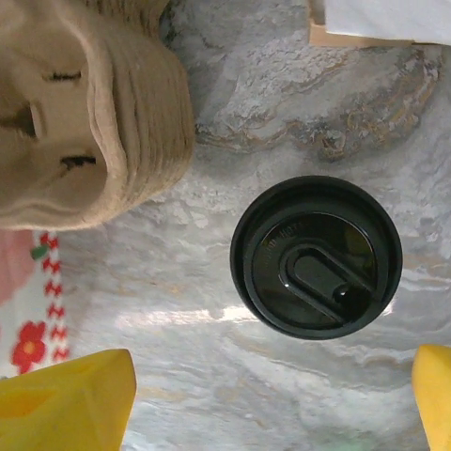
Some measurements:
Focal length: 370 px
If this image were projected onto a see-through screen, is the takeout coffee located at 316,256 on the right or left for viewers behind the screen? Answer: left
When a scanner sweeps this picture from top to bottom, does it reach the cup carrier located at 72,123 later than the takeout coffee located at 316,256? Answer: no
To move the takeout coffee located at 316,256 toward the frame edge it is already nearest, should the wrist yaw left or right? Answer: left
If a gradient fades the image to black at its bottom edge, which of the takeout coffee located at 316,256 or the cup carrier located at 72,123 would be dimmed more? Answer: the takeout coffee
